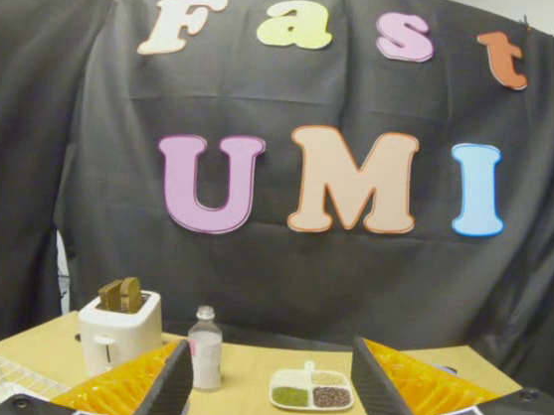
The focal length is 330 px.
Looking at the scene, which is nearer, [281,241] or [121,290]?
[121,290]

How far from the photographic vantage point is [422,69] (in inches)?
33.36

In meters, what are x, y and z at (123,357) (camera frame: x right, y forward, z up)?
(-0.259, 0.449, -0.288)

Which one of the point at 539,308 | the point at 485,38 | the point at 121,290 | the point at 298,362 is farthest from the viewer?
the point at 485,38

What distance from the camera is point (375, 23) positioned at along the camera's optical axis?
864 millimetres

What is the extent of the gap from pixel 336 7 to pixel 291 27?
0.604ft

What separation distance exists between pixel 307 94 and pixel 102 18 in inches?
35.02

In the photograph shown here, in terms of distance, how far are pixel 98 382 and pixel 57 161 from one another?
3.433 ft

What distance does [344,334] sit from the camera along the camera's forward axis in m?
0.816

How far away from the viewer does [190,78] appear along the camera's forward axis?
907 mm

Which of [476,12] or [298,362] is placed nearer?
[298,362]

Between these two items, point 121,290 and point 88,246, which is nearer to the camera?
point 121,290

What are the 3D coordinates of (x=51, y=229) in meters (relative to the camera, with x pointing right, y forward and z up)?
(-0.721, 0.859, -0.075)

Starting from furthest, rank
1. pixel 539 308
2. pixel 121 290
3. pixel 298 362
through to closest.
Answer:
pixel 539 308 → pixel 298 362 → pixel 121 290

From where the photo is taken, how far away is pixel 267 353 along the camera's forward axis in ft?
2.211

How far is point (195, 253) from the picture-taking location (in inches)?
34.41

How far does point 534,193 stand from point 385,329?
63.8 centimetres

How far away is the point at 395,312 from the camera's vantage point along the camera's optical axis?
799 mm

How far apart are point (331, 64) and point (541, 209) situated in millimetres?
807

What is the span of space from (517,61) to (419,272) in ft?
3.077

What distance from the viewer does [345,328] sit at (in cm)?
81.7

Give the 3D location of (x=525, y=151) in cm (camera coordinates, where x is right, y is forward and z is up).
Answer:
(76.8, 78.0, 20.8)

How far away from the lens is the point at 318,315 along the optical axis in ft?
2.720
